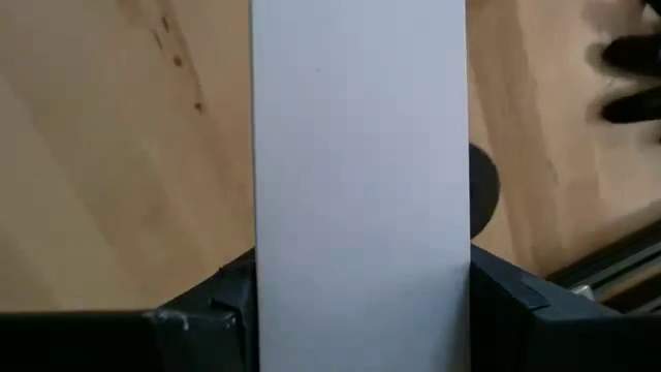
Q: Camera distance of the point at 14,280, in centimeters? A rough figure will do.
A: Approximately 20 cm
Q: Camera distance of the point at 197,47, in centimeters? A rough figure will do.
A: Approximately 19 cm
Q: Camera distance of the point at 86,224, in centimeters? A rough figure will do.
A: Approximately 20 cm
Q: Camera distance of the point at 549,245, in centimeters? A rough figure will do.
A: Approximately 28 cm
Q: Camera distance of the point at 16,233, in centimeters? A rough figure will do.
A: Approximately 19 cm
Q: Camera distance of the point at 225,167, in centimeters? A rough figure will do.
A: Approximately 21 cm
